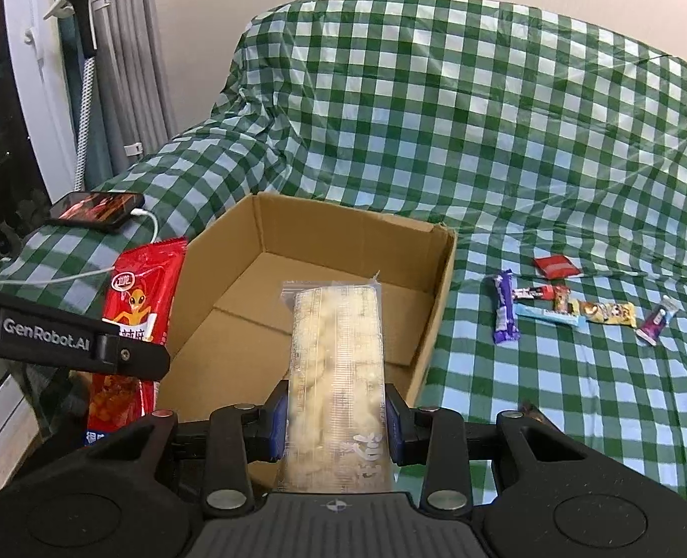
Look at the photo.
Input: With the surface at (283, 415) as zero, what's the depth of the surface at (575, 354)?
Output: 322 millimetres.
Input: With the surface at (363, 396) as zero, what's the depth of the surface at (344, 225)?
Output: 357 millimetres.
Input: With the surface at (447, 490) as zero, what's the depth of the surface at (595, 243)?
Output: 535 millimetres.
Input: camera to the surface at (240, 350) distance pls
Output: 416 millimetres.
